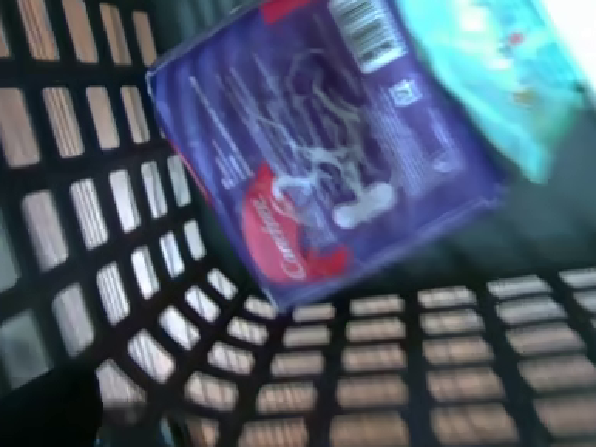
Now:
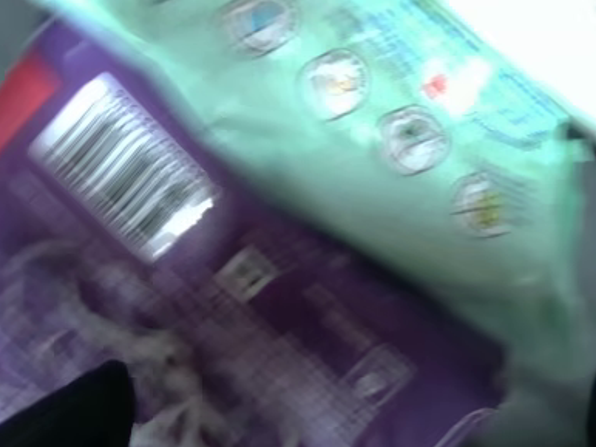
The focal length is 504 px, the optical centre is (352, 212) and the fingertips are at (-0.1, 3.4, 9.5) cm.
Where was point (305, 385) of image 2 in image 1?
[411, 157]
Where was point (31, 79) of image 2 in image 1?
out of view
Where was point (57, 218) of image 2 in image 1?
[329, 39]
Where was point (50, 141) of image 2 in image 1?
[338, 2]
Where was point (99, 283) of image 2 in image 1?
[338, 76]
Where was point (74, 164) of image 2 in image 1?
[346, 16]
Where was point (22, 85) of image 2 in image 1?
out of view
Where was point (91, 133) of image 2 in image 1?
[358, 4]
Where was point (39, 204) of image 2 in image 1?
[323, 30]
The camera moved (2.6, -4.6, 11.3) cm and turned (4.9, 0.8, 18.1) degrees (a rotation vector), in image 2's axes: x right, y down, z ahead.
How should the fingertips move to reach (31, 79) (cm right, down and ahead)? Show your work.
Match in image 1: out of view, so can't triangulate
Estimated depth ≈ 10.9 cm
Right of the camera = (x - centre x) * depth / focal length = (31 - 352) * 10.9 / 504 = -6.9 cm
Down from the camera = (y - centre y) * depth / focal length = (79 - 212) * 10.9 / 504 = -2.9 cm
From the fingertips = (right, down, depth) - fingertips = (-6.9, -2.9, 10.9) - (-0.1, 3.4, 9.5) = (-6.8, -6.3, 1.4) cm
Is that point where the fingertips would close? no
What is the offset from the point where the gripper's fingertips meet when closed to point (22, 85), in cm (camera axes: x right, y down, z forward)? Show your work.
Match in image 1: out of view, so can't triangulate
Estimated depth ≈ 10.9 cm
Right of the camera = (x - centre x) * depth / focal length = (22 - 352) * 10.9 / 504 = -7.1 cm
Down from the camera = (y - centre y) * depth / focal length = (85 - 212) * 10.9 / 504 = -2.7 cm
From the fingertips = (right, down, depth) - fingertips = (-7.1, -2.7, 10.9) - (-0.1, 3.4, 9.5) = (-7.0, -6.1, 1.4) cm
Is that point where the fingertips would close? no
